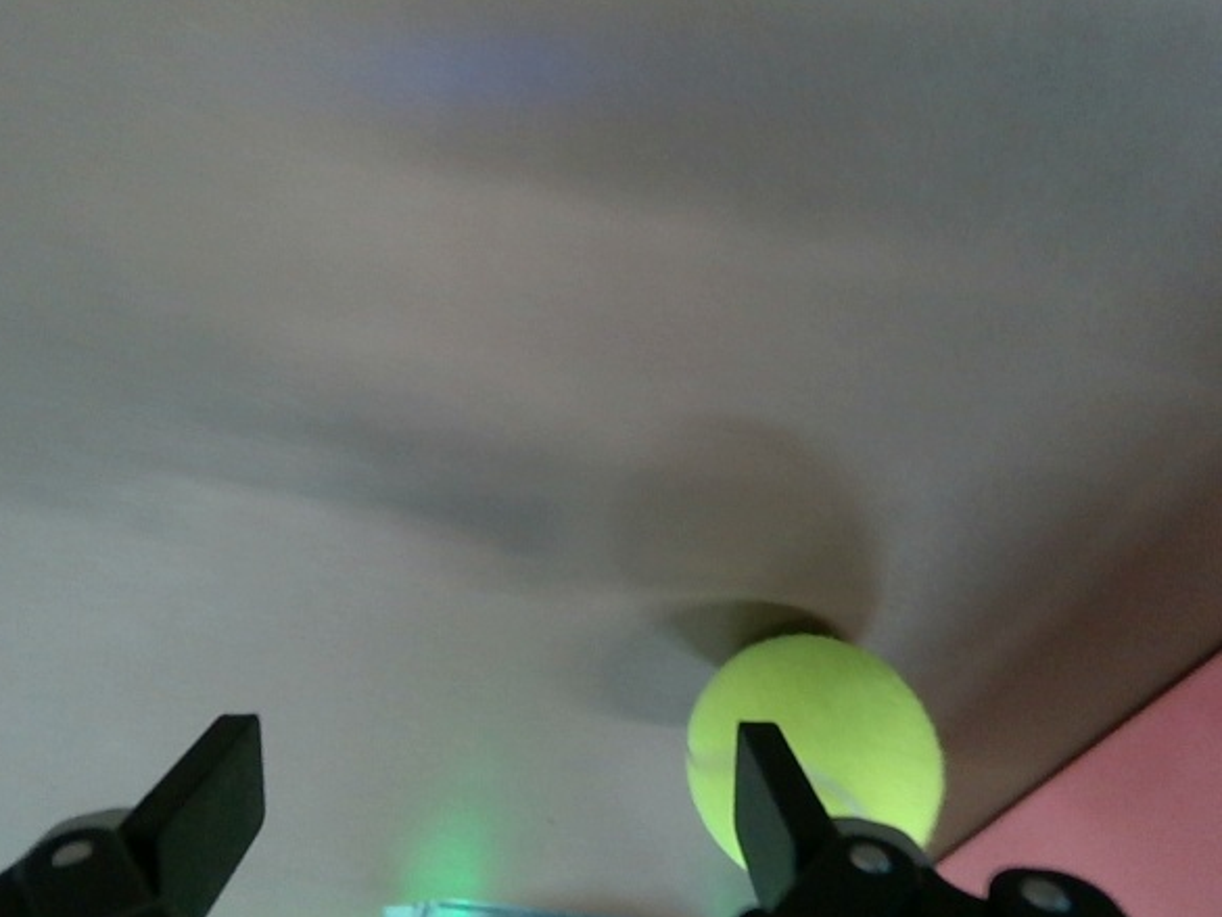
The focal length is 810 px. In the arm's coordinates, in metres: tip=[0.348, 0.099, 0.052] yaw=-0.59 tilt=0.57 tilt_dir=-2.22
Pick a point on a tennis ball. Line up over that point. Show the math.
Tennis ball: at (819, 750)
Going straight down, the gripper lands at: (519, 541)
Error right in the image ≈ 0.070 m
Error up in the image ≈ -0.023 m
Image right, in the arm's axes = (cos(yaw), sin(yaw)) = (cos(-0.59), sin(-0.59)) = (0.831, -0.556)
Image up, in the arm's axes = (-sin(yaw), cos(yaw)) = (0.556, 0.831)
Move = error right × image right + error up × image up = 0.070 × (0.831, -0.556) + (-0.023) × (0.556, 0.831) = (0.045, -0.058) m
Target = tip + move = (0.348, 0.099) + (0.045, -0.058) = (0.393, 0.041) m
Distance to move = √(0.045² + (-0.058)²) = 0.073 m
Lined up to begin with (within 0.02 m)? 0.073 ≥ 0.02, so no
